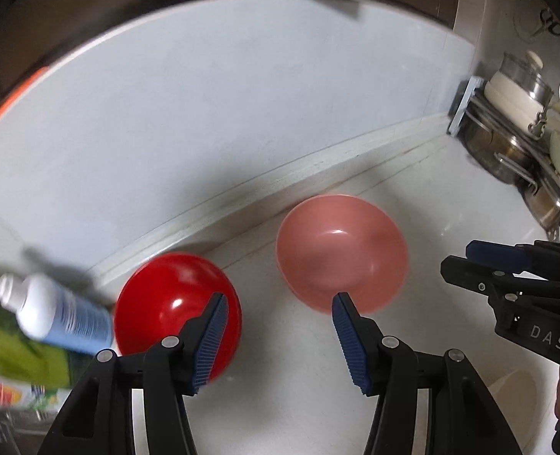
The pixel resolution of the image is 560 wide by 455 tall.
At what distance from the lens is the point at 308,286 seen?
229 millimetres

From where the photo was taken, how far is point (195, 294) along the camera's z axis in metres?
0.206

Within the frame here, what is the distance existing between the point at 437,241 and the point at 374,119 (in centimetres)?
18.5

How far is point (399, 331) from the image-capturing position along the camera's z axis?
211 mm

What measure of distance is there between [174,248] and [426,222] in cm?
32.4

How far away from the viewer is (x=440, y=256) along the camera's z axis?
0.256 meters

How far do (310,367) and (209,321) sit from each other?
0.158m

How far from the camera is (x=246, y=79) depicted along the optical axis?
0.504 ft

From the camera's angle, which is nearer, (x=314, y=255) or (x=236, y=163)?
(x=236, y=163)

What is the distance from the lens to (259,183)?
0.250 meters

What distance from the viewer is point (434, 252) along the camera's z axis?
261 mm

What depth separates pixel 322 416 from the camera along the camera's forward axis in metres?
0.168

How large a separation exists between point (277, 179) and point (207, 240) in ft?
0.337

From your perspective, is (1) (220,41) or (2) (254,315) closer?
(1) (220,41)

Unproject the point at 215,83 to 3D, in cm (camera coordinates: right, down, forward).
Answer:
(-4.6, -10.4, 14.3)

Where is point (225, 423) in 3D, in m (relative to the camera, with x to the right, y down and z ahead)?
(-0.054, 0.189, 0.165)

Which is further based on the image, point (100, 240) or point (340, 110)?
point (340, 110)

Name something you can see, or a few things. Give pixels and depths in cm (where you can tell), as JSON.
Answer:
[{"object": "red bowl", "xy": [171, 306], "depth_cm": 20.7}, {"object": "pink bowl", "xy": [342, 254], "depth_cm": 24.8}, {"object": "dish rack", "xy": [472, 104]}, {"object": "pale dish", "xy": [512, 402]}]
